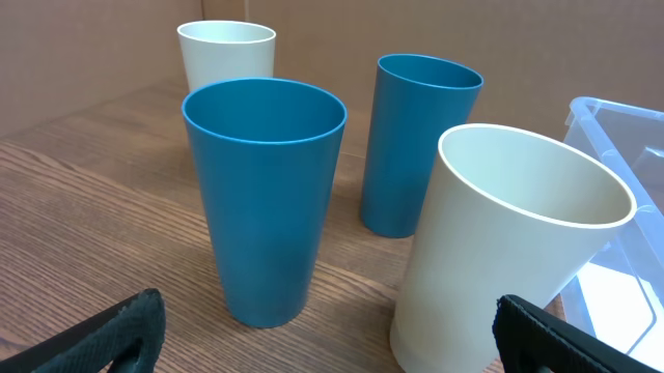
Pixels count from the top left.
Determine whether the blue cup at pixel (x=266, y=122) is wider than 50 millimeters.
Answer:
yes
If I'm looking through this camera, how far away is the blue cup at pixel (x=266, y=122)? A rough figure will do.
Answer:
~237 millimeters
The blue cup at pixel (x=266, y=122) length? A rough figure will do.
Answer:
~166 millimeters
